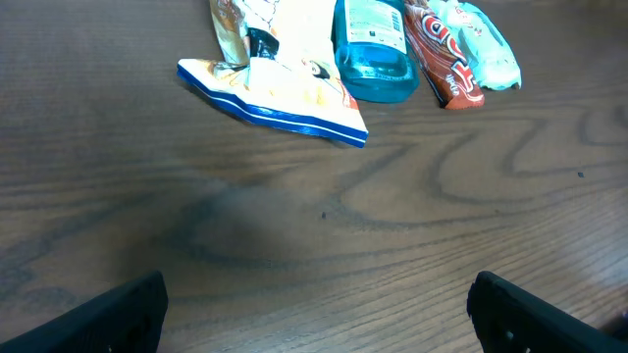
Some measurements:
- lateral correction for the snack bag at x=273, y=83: left
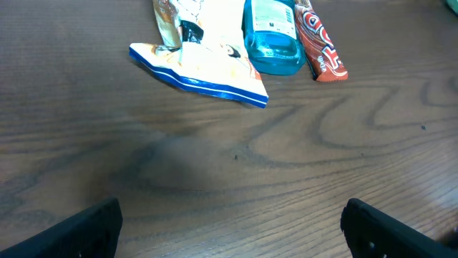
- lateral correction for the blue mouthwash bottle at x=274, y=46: right
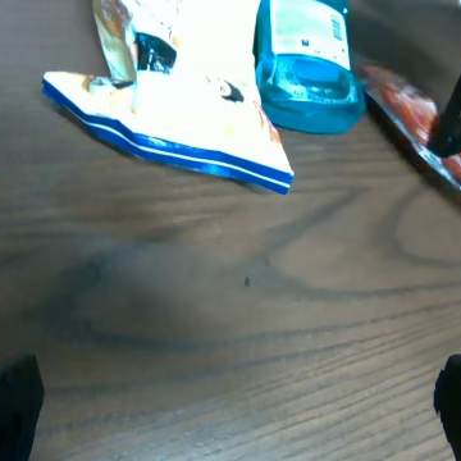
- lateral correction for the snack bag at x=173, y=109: left
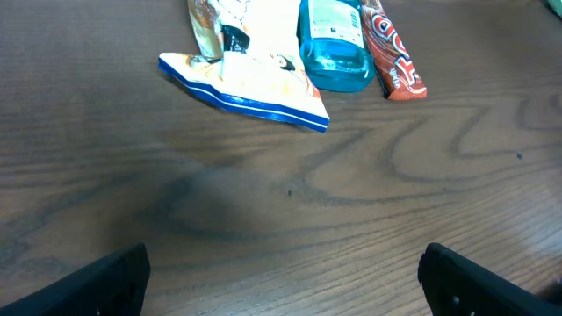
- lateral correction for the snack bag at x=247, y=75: left
